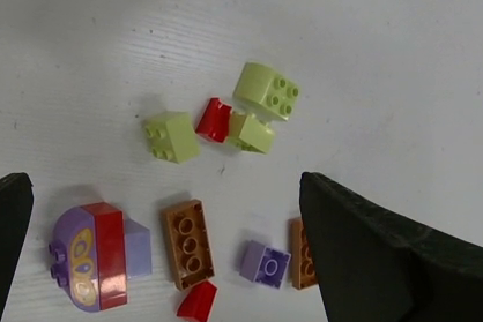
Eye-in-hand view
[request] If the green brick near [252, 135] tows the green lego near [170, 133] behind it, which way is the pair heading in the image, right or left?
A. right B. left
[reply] A
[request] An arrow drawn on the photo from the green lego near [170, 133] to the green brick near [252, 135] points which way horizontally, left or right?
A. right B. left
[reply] A
